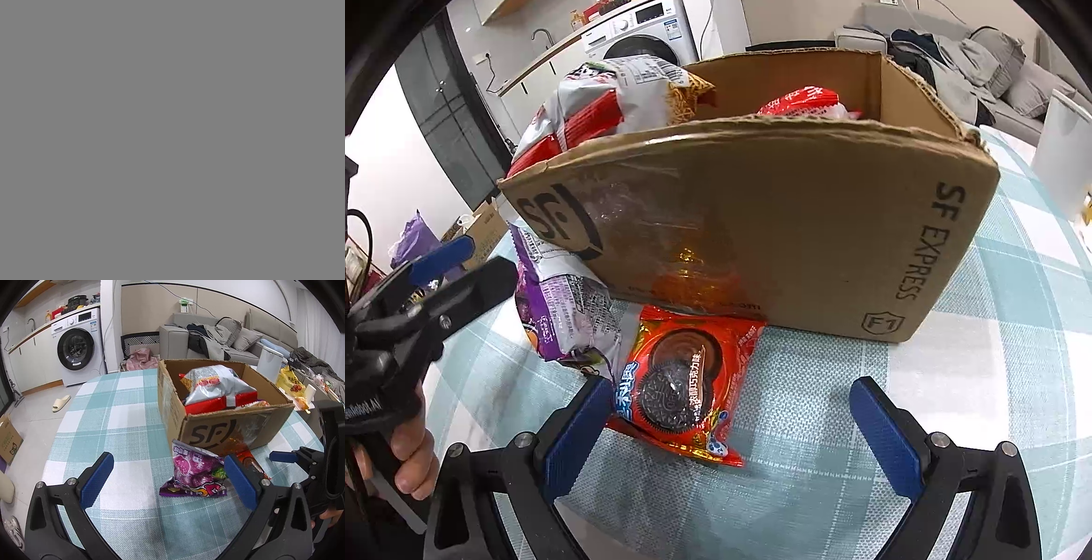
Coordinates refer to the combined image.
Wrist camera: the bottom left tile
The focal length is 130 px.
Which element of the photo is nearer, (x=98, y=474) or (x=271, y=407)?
(x=98, y=474)

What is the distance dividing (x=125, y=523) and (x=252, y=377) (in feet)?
1.18

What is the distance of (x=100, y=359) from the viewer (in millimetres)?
1210

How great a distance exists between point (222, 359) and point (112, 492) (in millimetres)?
1320

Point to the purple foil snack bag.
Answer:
(194, 474)

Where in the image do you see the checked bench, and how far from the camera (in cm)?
[121, 409], 29.8 cm

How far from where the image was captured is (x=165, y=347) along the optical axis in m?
1.20

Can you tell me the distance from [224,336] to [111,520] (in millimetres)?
1691

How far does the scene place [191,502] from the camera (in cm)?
15.3

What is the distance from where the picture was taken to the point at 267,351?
1.723ft

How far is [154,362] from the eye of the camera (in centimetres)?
162.4

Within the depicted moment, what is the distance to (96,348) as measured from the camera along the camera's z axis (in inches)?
43.95

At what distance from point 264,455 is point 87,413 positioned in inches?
16.03

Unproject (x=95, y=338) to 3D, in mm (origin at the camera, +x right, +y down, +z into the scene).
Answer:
(-745, -783, 1040)

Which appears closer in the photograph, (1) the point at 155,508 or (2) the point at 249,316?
(1) the point at 155,508

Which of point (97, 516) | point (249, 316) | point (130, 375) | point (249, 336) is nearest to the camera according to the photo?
point (97, 516)

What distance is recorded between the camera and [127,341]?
1581mm

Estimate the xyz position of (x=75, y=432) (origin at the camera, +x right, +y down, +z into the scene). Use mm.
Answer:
(-204, 38, 235)

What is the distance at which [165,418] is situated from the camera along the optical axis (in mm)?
223
